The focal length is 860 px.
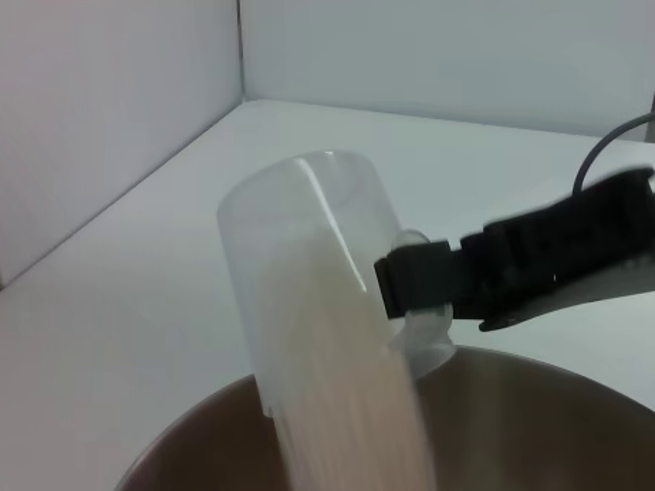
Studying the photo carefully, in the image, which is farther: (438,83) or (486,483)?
(438,83)

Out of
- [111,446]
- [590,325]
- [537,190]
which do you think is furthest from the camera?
[537,190]

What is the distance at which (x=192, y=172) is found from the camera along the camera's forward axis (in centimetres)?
73.8

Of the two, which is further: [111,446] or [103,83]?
[103,83]

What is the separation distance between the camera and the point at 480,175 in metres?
0.73

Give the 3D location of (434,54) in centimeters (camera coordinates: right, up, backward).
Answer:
(9.9, 17.8, -81.8)

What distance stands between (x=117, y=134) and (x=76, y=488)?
332 millimetres

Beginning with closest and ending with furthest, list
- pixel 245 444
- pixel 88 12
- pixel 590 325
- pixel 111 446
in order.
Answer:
pixel 245 444
pixel 111 446
pixel 590 325
pixel 88 12

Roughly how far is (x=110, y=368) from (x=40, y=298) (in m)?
0.10

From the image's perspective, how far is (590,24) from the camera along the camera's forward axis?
76.4 centimetres

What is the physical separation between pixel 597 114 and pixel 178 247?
414 millimetres

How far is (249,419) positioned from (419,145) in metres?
0.50

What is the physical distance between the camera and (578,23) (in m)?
0.77

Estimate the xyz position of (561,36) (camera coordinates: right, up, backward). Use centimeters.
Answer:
(20.7, 18.5, -77.5)

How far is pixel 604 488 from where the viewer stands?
0.34 metres

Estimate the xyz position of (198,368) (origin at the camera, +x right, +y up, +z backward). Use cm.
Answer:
(-7.4, -7.1, -49.7)

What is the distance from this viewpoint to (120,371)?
496 mm

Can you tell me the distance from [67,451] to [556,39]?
1.828 feet

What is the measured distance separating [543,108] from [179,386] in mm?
482

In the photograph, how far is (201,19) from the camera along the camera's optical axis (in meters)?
0.78

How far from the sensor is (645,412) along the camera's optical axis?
12.90 inches

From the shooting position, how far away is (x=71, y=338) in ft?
1.72

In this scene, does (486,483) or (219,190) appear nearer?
(486,483)
